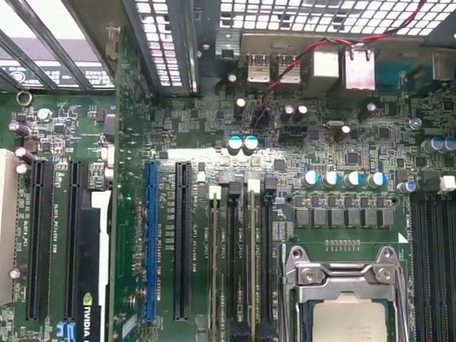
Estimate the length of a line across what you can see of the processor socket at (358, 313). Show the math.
Actual size ~ 7.5 cm
Edges: (280, 312), (405, 314)
Size in pixels = sqrt((405 - 280)**2 + (314 - 312)**2) = 125 px
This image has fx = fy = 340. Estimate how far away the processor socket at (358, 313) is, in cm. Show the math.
Depth = focal length * actual size / size in pixels = 340 * 7.5 / 125 = 20.4 cm
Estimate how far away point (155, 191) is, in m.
0.196
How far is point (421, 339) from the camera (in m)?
0.198
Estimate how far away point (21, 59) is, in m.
0.166
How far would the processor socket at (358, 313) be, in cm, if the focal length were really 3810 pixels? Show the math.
Depth = focal length * actual size / size in pixels = 3810 * 7.5 / 125 = 228.6 cm
